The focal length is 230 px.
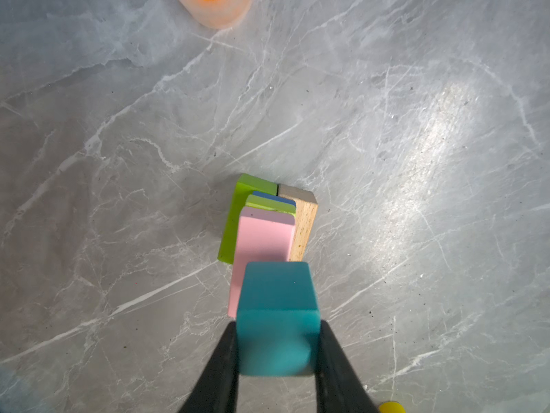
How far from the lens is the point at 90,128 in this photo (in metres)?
0.182

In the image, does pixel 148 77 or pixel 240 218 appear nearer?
pixel 240 218

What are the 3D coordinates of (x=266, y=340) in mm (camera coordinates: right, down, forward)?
(-3, 45, 84)

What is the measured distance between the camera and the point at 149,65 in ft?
0.548

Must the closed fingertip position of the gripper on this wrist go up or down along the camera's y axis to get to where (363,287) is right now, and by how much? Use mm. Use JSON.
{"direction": "down", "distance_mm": 21}

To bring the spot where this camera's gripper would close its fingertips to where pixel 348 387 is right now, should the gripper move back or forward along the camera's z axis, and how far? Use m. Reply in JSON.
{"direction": "back", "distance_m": 0.033}

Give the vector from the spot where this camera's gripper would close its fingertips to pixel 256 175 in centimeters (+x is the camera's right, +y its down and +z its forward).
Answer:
(-1.5, -7.3, 9.2)

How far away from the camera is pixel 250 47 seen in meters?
0.161

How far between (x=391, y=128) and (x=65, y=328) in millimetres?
359

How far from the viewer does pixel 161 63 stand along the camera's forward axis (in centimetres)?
16.6

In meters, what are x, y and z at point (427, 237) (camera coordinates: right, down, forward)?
(0.132, 0.025, 0.198)

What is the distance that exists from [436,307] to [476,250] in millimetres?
61

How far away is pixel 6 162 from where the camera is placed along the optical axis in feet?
0.634

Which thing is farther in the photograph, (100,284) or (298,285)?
(100,284)

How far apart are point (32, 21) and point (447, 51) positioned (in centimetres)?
29.1

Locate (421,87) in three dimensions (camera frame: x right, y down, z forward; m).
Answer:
(0.106, -0.080, 0.164)

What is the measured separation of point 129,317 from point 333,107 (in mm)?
266

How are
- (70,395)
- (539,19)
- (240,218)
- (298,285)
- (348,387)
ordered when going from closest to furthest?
(348,387) → (298,285) → (240,218) → (539,19) → (70,395)

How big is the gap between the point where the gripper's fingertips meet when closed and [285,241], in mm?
42

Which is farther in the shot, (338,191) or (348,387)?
(338,191)

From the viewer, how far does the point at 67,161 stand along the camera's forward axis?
0.626ft

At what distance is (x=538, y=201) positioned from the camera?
0.185 m

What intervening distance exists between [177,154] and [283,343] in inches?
6.10

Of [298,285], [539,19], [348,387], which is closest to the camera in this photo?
[348,387]

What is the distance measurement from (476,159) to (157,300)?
0.989ft

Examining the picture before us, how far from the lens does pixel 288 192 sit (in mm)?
170

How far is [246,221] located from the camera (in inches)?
4.65
